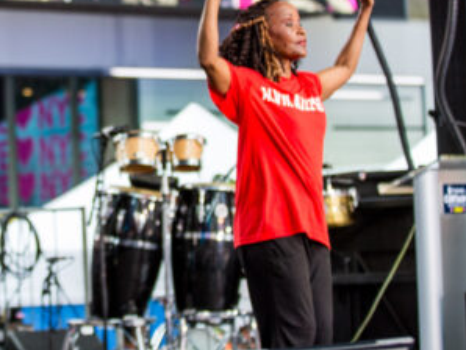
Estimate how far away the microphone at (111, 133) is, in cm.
1027.3
